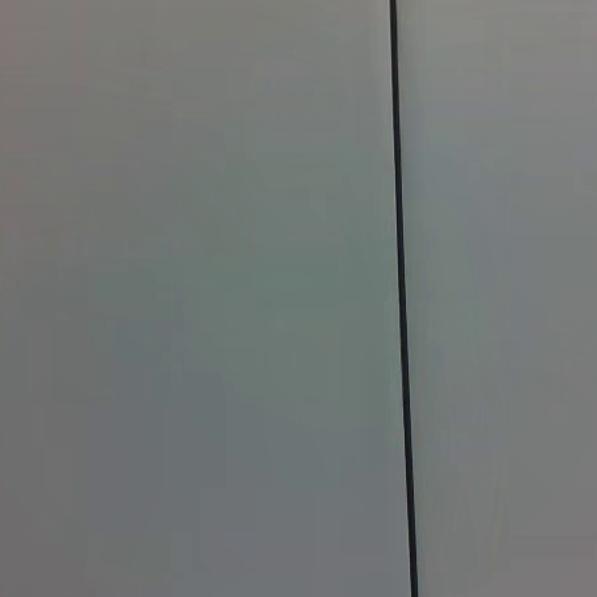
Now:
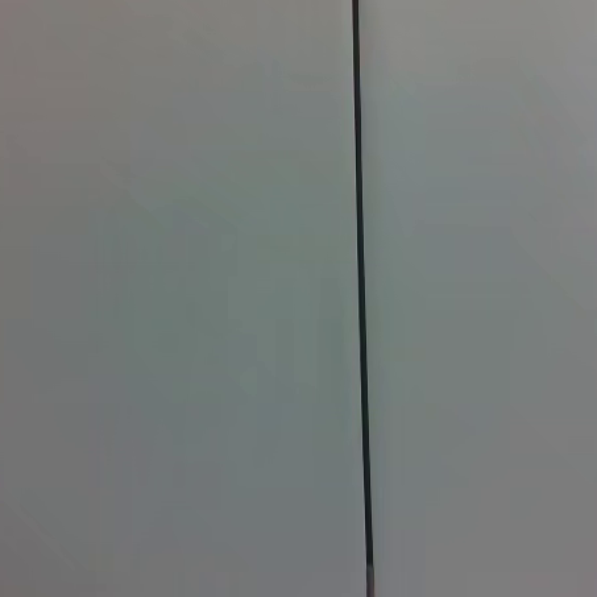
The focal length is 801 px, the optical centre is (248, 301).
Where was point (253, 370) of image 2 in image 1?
[291, 427]
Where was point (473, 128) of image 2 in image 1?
[520, 172]
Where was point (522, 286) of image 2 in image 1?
[575, 340]
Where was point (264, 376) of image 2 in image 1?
[302, 433]
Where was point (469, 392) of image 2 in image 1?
[520, 452]
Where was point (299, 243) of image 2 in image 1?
[337, 293]
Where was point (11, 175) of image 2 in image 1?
[45, 226]
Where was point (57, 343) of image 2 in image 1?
[91, 397]
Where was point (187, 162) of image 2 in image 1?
[222, 211]
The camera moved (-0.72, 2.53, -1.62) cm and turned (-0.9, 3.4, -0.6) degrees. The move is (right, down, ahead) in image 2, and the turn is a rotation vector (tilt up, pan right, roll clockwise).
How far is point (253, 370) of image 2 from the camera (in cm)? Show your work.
Same point in image 1: (291, 427)
Lens distortion: small
Without the rotation = (291, 427) rotated by (0.9, -3.4, 0.6) degrees = (242, 414)
Shift in y = 414 − 370 = 44 px
Pixels from centre = 414 − 301 = 113 px
Depth = (focal length × move down − pixels from centre × move ahead) ÷ shift = (801 × 2.53 − 113 × (-1.62)) ÷ 44 = (2026.53 − (-183.06)) ÷ 44 = 2209.59 ÷ 44 = 50.2 cm
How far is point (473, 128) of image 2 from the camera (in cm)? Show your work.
Same point in image 1: (520, 172)
Lens distortion: small
Without the rotation = (520, 172) rotated by (0.9, -3.4, 0.6) degrees = (470, 164)
Shift in y = 164 − 128 = 36 px
Pixels from centre = 164 − 301 = -137 px
Depth = (focal length × move down − pixels from centre × move ahead) ÷ shift = (801 × 2.53 − (-137) × (-1.62)) ÷ 36 = (2026.53 − 221.94) ÷ 36 = 1804.59 ÷ 36 = 50.1 cm
